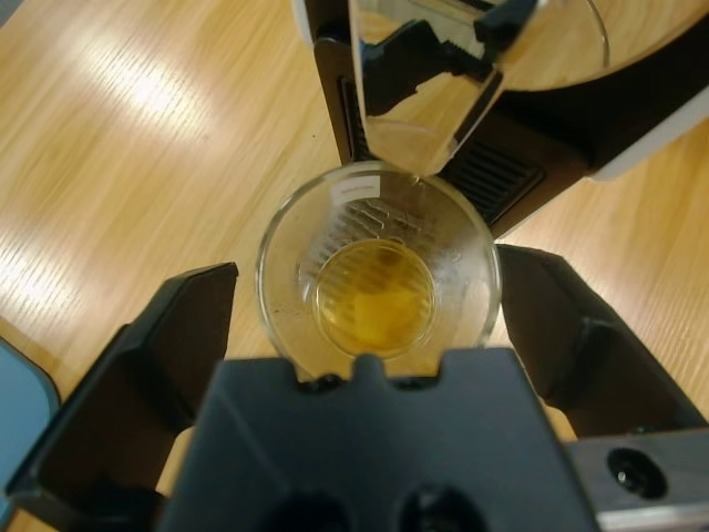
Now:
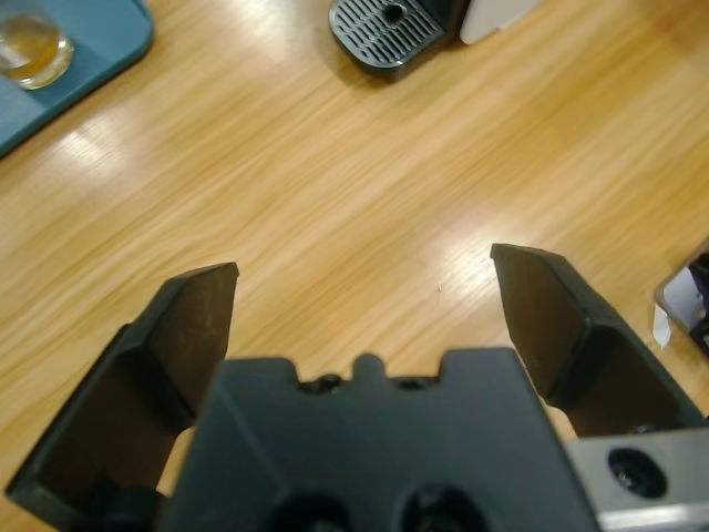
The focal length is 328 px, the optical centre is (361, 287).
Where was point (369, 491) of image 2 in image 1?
on the gripper
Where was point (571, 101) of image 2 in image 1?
[670, 252]
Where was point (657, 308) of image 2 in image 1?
out of view
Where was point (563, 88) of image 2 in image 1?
[652, 236]
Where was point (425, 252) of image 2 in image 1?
out of view
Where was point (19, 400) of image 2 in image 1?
out of view
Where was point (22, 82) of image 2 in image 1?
out of view
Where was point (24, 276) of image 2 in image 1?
out of view
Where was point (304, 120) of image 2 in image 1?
hidden
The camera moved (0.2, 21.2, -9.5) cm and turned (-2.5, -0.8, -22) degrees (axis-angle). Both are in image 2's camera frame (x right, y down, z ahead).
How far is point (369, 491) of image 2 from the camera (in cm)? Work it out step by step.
In image 1: it moves with the camera, so can't triangulate
Depth by eye ~ 4.0 cm
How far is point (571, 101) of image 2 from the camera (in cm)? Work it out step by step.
In image 1: (670, 252)
Lens distortion: small
Corrected for the turn = (670, 252) rotated by (2.5, 0.8, 22) degrees = (671, 358)
Disparity in y = 358 - 101 = 257 px
Pixels from centre = 358 - 287 = 71 px
Depth = (focal length * move down - pixels from centre * move ahead) / disparity = (328 * 21.2 - 71 * (-9.5)) / 257 = (6953.6 - (-674.5)) / 257 = 7628.1 / 257 = 29.7 cm
